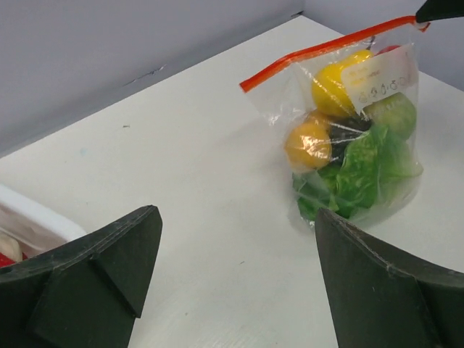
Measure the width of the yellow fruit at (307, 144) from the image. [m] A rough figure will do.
0.05 metres
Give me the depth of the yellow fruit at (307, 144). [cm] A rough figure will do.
38 centimetres
